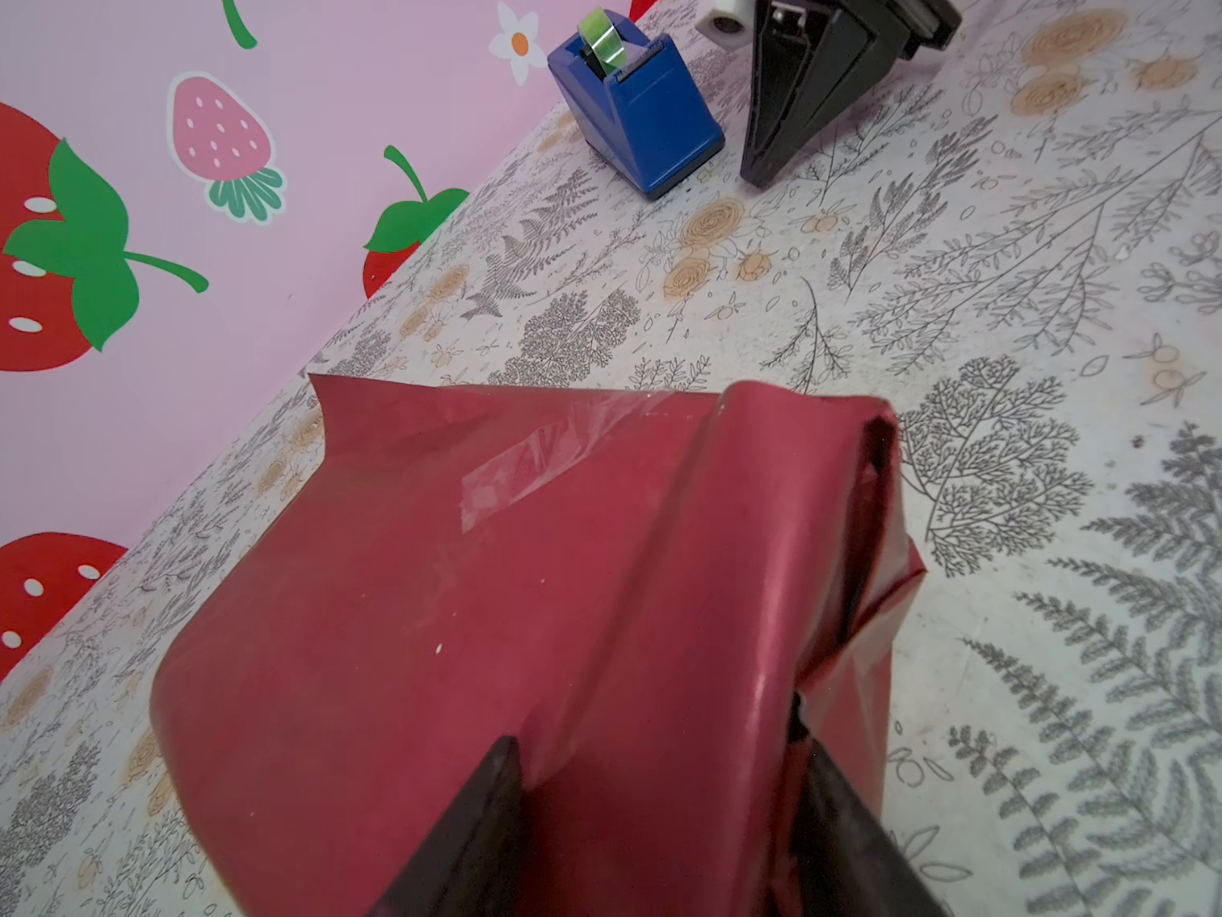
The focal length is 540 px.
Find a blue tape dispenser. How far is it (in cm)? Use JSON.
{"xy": [627, 83], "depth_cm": 31.5}
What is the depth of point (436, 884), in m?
0.063
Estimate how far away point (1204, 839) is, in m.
0.109
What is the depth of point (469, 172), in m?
0.564
